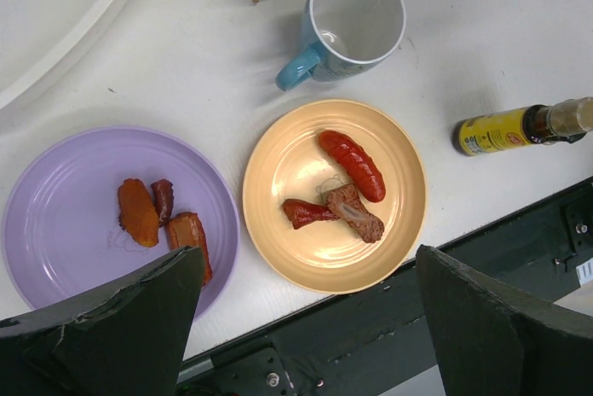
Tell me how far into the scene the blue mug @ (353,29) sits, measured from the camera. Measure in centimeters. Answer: Depth: 36.2 cm.
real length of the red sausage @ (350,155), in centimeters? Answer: 9.1 cm or so.
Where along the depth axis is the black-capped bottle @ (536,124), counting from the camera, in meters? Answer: Maybe 0.330 m.
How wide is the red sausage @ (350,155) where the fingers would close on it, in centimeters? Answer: Approximately 2.8 cm.
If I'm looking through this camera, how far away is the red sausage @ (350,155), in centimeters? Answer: 37.8 cm, roughly.
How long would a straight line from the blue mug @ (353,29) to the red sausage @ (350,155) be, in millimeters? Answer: It comes to 123 mm.
